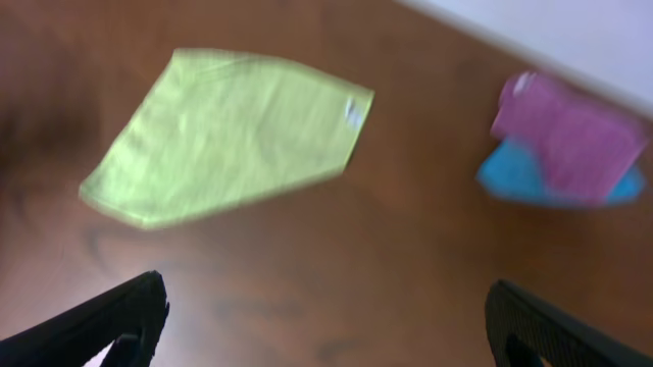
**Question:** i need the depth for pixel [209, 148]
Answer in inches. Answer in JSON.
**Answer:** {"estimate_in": 18.4}

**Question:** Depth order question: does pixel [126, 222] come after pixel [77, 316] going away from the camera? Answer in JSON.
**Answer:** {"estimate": true}

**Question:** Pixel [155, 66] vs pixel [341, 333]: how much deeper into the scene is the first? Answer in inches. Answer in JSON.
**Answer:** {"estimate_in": 3.4}

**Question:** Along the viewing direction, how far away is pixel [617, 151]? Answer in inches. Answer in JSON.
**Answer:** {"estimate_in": 17.9}

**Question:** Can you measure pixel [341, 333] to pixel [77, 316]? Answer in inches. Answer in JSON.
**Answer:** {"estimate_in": 15.4}

